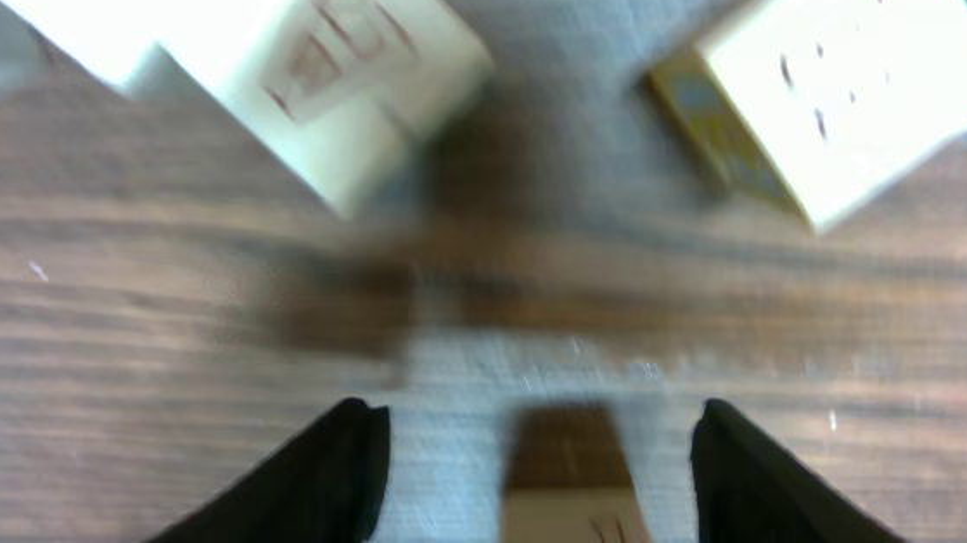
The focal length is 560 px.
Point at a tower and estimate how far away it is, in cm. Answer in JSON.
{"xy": [566, 478], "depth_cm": 11.7}
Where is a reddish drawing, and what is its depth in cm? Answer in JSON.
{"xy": [338, 49], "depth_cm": 6.9}
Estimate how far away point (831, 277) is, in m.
0.109
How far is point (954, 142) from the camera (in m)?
0.104
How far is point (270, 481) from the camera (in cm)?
6.6
